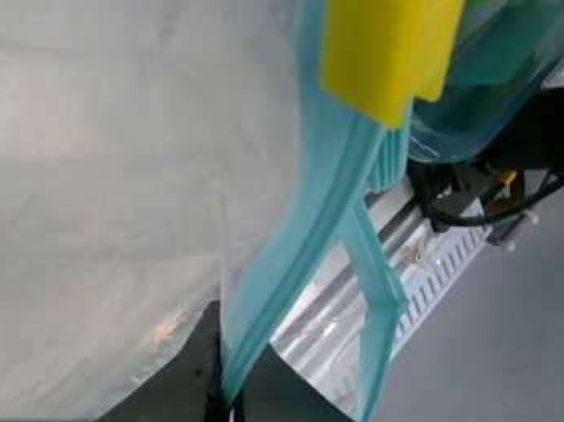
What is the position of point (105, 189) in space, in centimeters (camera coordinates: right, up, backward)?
(-8.9, 1.1, -31.6)

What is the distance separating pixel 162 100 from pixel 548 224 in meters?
0.435

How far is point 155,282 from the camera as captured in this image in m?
0.334

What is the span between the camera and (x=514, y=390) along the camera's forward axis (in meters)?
0.598

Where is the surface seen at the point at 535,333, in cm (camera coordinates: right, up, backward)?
(24.1, -11.7, -62.0)

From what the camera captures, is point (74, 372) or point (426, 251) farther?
point (426, 251)

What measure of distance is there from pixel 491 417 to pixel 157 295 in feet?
1.226

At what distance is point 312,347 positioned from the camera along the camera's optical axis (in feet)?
1.355

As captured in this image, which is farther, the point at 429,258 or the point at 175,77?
the point at 429,258

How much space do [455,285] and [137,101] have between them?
1.023ft

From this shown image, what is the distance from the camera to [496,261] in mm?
565

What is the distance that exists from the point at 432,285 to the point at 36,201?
0.318 meters

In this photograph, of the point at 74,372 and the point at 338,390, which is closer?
the point at 74,372

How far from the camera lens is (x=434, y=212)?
487 millimetres

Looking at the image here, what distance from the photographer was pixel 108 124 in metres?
0.317

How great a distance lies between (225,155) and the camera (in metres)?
0.365

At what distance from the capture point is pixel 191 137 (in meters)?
0.349
